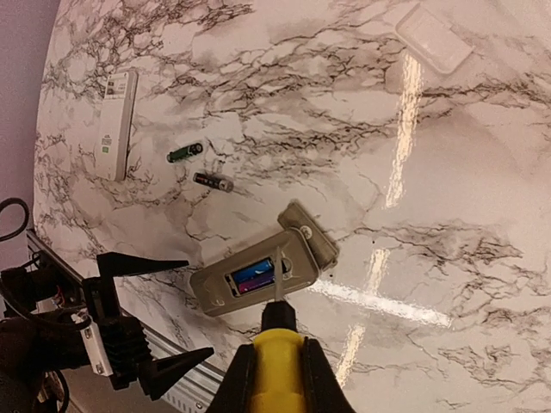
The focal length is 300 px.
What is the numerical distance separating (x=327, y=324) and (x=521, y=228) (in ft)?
0.581

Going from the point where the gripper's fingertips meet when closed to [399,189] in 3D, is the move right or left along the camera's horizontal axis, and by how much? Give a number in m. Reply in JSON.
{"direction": "right", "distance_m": 0.093}

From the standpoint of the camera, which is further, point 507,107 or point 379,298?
point 379,298

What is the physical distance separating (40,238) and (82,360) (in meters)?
0.491

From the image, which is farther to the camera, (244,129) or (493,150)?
(244,129)

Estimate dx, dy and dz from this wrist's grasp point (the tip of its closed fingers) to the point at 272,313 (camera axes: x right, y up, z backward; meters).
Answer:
(-0.001, 0.011, -0.010)

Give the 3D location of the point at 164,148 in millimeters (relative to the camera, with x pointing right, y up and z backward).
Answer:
(-113, 61, -306)

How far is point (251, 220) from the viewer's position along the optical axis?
264 mm

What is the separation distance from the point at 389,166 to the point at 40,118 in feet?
2.163

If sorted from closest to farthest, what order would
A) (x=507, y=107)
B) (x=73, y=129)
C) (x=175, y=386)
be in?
(x=507, y=107) < (x=175, y=386) < (x=73, y=129)

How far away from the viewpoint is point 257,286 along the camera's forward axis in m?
0.244

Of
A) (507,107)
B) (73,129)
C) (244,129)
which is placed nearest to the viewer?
(507,107)

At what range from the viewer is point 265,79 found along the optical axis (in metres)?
0.243

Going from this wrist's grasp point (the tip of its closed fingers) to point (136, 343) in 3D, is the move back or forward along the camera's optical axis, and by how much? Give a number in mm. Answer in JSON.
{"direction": "forward", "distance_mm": 61}

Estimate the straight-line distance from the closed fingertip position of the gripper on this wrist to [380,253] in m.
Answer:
0.147

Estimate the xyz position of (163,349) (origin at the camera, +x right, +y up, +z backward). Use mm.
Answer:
(-143, -197, -353)

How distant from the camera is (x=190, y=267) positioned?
1.004 ft

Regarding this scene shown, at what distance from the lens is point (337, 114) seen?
21.8 centimetres

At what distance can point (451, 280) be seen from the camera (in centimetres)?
19.0

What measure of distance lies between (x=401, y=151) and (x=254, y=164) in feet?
0.404

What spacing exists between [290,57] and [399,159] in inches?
4.86

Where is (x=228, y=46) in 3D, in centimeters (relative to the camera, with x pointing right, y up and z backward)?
(-3.9, 15.2, -25.6)

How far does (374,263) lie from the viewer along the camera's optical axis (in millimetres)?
218

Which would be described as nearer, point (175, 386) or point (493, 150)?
point (493, 150)

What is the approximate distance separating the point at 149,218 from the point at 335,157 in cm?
22.4

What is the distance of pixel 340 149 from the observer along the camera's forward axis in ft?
0.724

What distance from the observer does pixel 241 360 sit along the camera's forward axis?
79mm
